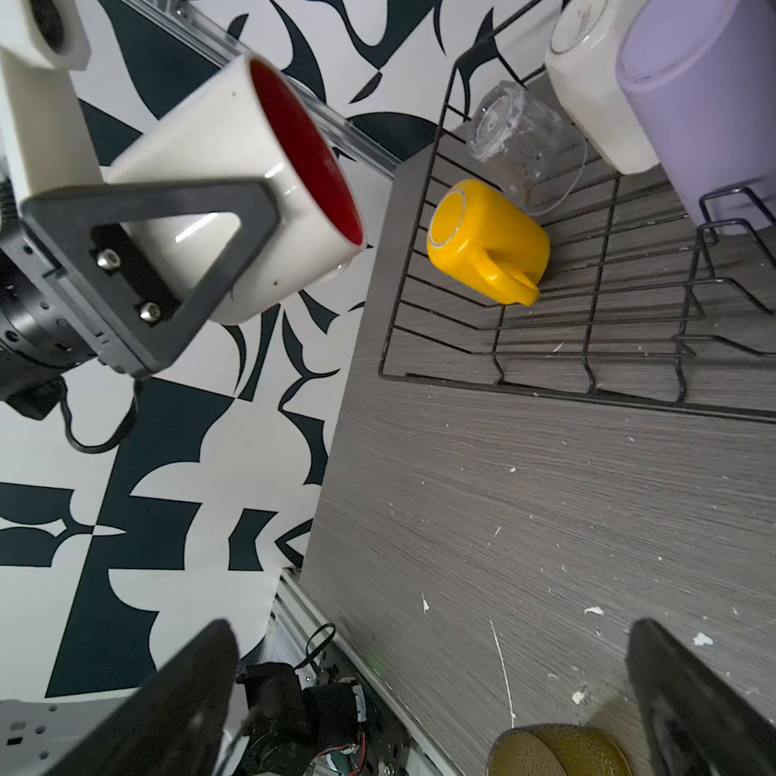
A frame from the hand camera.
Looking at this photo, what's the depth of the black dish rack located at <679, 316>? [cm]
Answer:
31.5 cm
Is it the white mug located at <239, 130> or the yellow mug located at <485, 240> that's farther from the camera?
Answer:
the yellow mug
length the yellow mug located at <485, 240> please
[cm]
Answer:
11.1 cm
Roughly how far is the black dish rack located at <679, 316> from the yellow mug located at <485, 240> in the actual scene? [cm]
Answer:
16.0 cm
